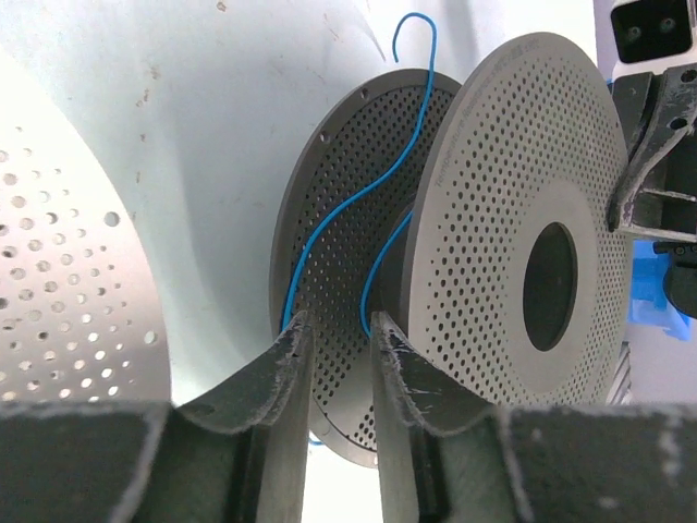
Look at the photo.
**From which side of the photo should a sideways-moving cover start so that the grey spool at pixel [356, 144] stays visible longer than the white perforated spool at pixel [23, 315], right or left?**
left

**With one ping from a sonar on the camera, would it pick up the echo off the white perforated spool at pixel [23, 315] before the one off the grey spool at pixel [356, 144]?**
yes

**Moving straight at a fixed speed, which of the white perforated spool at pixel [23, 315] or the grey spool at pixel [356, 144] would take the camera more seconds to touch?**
the grey spool

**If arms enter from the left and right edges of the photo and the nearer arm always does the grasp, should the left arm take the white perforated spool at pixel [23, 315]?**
yes

